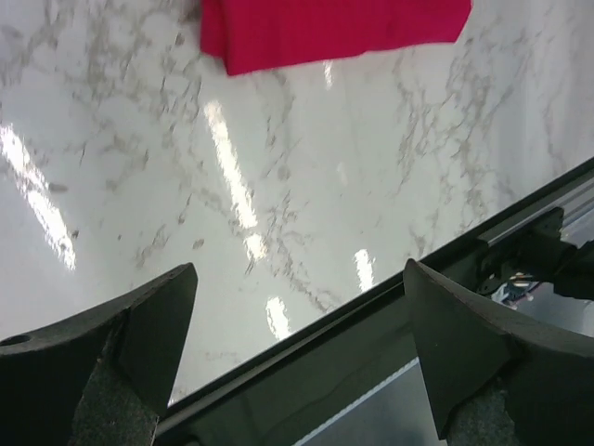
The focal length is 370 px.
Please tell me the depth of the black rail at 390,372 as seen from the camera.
The camera is 0.48 m from the black rail at 390,372.

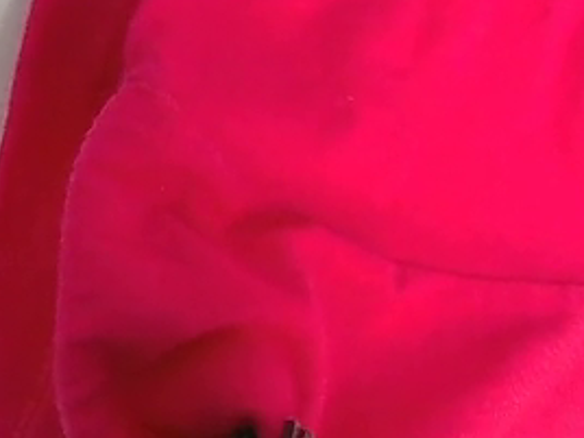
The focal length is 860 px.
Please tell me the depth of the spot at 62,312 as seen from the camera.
The camera is 0.16 m from the spot at 62,312.

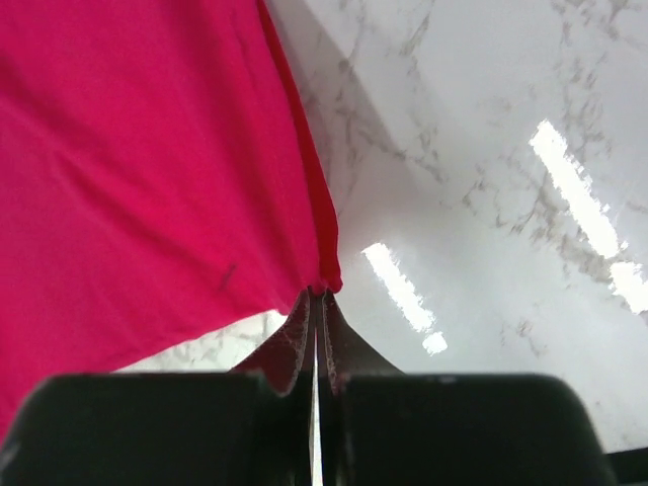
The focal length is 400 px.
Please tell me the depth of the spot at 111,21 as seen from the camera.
The camera is 0.20 m from the spot at 111,21.

